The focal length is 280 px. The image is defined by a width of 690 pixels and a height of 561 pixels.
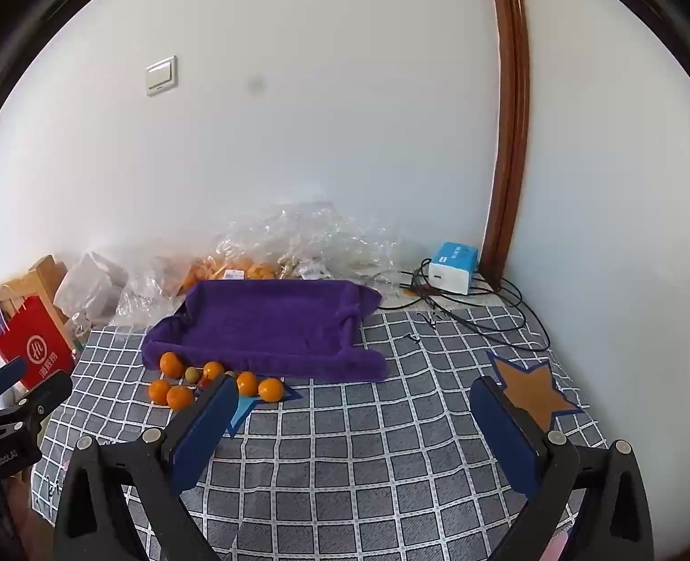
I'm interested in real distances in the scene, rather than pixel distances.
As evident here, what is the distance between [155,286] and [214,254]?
0.161 meters

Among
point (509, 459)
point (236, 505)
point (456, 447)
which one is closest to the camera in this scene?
point (509, 459)

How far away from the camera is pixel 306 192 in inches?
24.00

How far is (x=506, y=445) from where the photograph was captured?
0.223 ft

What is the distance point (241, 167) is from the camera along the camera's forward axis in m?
0.569

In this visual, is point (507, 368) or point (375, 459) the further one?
point (507, 368)

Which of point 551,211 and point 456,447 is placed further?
point 551,211

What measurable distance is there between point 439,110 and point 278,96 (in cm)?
35.5

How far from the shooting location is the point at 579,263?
14.63 inches

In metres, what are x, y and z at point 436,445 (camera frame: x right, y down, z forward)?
(0.106, 0.190, 0.267)

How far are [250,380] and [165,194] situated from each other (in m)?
0.537

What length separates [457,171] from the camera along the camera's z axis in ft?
1.948

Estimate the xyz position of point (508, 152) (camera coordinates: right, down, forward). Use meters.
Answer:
(0.379, -0.308, 0.522)

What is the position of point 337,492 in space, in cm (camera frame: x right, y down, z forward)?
(-1.0, 22.1, 22.8)

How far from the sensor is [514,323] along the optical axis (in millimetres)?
463

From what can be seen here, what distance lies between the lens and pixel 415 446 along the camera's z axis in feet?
0.895

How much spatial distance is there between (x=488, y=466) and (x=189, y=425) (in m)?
0.310

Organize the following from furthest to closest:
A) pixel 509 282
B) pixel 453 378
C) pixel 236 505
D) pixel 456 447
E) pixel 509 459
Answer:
pixel 509 282
pixel 453 378
pixel 456 447
pixel 236 505
pixel 509 459

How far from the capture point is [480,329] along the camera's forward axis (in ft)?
1.492

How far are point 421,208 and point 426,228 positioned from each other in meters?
0.053

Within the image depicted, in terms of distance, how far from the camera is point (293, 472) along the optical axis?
9.78 inches

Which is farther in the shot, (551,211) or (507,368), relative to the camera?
(551,211)

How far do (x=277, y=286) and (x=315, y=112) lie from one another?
382 mm
